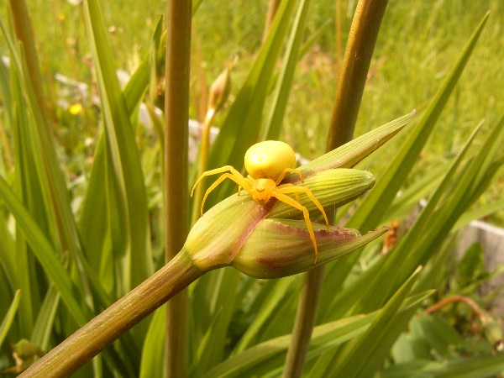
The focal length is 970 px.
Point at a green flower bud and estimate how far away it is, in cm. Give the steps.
Location: (277, 229)
Edge pixels: (190, 253), (373, 184)
Apparent span = sqrt((373 - 190)^2 + (253 - 184)^2) = 196 px
True span ≈ 2.8 cm
Distance from the camera = focal length * true span / apparent span = 970 * 2.8 / 196 = 13.9 cm
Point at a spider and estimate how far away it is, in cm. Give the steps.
Location: (268, 179)
Edge pixels: (207, 170), (327, 217)
Apparent span = sqrt((327 - 207)^2 + (217 - 170)^2) = 129 px
True span ≈ 2.0 cm
Distance from the camera = focal length * true span / apparent span = 970 * 2.0 / 129 = 15.0 cm
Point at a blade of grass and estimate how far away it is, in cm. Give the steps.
Location: (402, 163)
Edge pixels: (327, 294), (485, 17)
Apparent span = sqrt((485 - 327)^2 + (294 - 17)^2) = 319 px
True span ≈ 8.0 cm
Distance from the camera = focal length * true span / apparent span = 970 * 8.0 / 319 = 24.3 cm
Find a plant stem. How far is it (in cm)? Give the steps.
Location: (202, 162)
Edge pixels: (193, 223), (210, 108)
Apparent span = sqrt((210 - 193)^2 + (223 - 108)^2) = 116 px
True span ≈ 2.9 cm
Distance from the camera = focal length * true span / apparent span = 970 * 2.9 / 116 = 24.2 cm
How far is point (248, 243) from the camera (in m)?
0.137
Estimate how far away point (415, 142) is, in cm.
23.9
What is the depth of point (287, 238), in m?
0.138
